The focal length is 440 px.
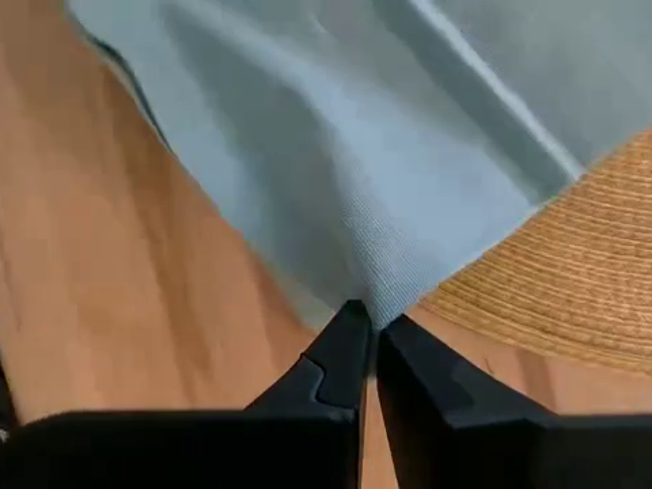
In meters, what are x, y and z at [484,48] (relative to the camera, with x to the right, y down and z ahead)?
(0.049, -0.060, 0.135)

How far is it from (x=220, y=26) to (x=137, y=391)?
15.6 centimetres

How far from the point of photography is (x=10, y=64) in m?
0.191

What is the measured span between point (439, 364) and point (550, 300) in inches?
3.55

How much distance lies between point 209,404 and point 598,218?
0.161 metres

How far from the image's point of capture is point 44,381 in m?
0.207

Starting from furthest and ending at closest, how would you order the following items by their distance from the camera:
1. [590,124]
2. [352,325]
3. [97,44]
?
[97,44], [590,124], [352,325]

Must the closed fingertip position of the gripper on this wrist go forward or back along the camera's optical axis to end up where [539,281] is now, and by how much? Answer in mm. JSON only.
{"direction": "forward", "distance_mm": 34}

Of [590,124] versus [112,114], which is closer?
[590,124]

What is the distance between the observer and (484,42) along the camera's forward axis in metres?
0.135

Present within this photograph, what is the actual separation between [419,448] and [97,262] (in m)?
0.170

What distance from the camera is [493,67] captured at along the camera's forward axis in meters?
0.134

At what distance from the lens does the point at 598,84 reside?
0.129 m

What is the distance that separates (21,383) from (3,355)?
1.6 centimetres

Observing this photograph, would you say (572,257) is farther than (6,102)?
No

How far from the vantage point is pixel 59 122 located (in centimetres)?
18.8

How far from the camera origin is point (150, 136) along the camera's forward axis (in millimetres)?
177

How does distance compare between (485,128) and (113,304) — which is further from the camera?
(113,304)

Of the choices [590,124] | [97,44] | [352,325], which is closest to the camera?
[352,325]

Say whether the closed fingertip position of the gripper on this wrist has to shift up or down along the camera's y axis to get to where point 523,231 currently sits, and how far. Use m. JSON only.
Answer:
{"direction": "up", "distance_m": 0.023}

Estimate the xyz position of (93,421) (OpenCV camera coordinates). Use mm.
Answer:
(-18, 14, 34)

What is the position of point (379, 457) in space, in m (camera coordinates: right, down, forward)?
(0.020, 0.080, 0.163)

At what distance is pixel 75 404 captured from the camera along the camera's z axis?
20.5 centimetres

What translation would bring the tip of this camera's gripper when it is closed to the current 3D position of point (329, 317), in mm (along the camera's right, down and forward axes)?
(-10, 7, 51)

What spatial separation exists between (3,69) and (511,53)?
0.681 ft

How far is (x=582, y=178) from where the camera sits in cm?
13.5

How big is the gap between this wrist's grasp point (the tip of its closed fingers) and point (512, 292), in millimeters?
63
